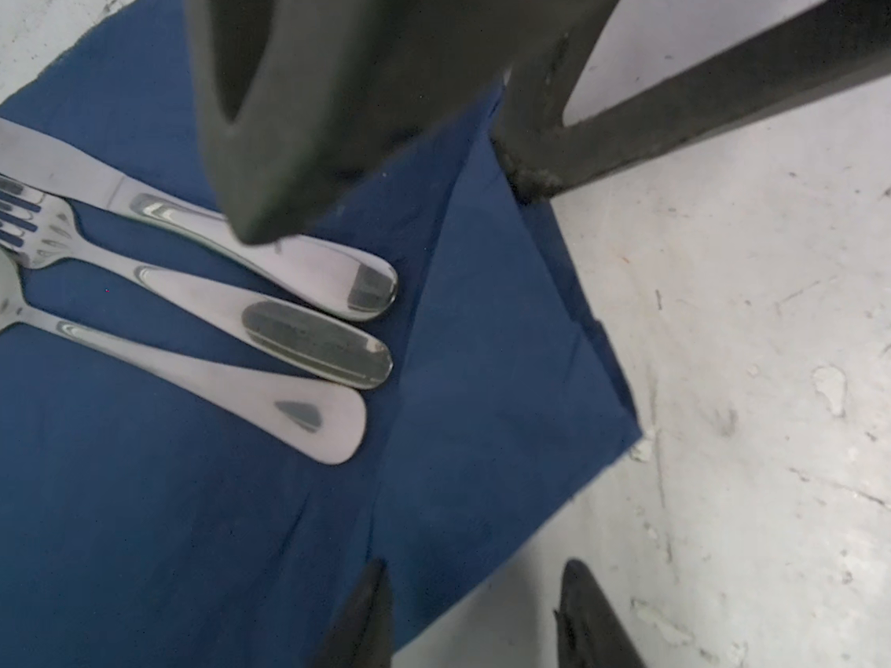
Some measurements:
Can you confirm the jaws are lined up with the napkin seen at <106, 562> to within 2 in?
no
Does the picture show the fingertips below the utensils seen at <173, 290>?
Yes.
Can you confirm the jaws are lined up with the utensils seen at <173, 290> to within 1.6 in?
no
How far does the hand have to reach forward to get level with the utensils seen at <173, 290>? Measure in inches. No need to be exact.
Roughly 3 in ahead of the tips.
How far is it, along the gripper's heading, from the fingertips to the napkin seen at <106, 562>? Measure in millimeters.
That'd be 30 mm.
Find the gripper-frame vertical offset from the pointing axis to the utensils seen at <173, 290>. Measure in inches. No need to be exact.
You'd move 1 in up.
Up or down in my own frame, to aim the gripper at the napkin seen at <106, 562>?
Shift down.
